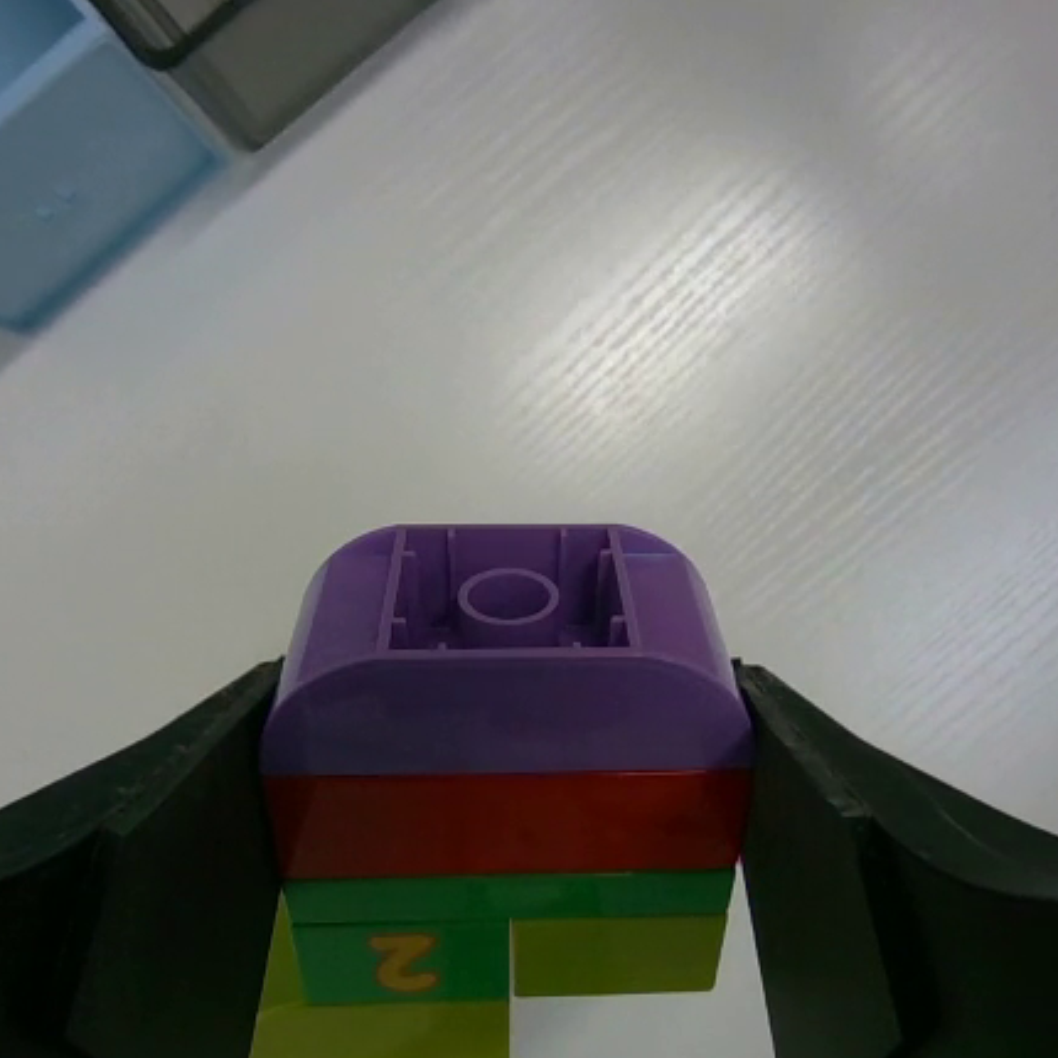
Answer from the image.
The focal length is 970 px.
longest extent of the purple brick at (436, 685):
5.5 cm
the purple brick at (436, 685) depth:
11.7 cm
